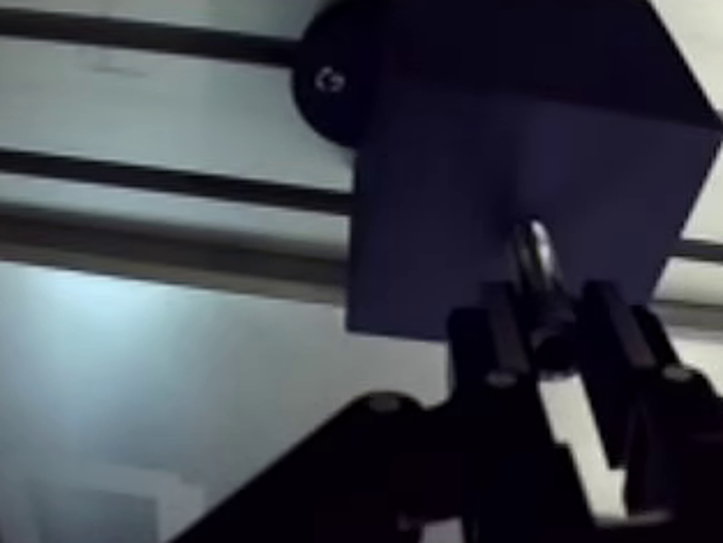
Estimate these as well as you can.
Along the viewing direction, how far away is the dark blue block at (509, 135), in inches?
7.3 inches
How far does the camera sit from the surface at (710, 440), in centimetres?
11.1 centimetres
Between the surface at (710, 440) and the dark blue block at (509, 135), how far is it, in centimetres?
9.2 centimetres
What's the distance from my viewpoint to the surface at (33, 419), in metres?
0.336 metres
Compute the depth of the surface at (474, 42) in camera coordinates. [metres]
0.190 metres
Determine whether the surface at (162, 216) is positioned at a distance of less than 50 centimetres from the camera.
yes
